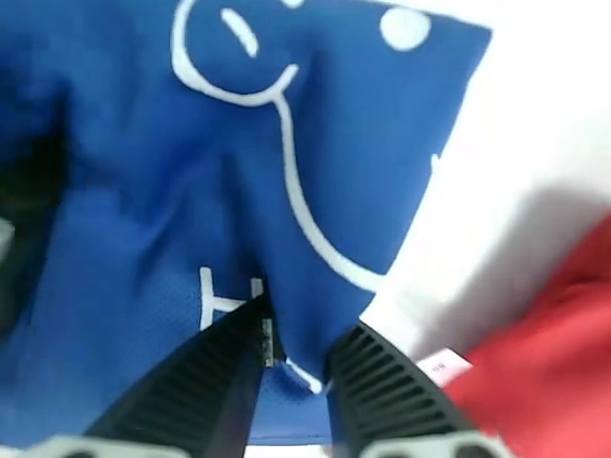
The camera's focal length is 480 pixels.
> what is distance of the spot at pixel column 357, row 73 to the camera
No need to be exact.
It's about 11 cm away.
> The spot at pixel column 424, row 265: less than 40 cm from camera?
Yes.
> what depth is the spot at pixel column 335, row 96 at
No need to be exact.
11 cm.
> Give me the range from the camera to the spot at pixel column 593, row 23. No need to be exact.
I'd say 13 cm.
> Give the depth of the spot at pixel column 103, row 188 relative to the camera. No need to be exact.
Somewhere near 13 cm.
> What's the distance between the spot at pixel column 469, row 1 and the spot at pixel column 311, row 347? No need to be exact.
About 10 cm, straight-line.
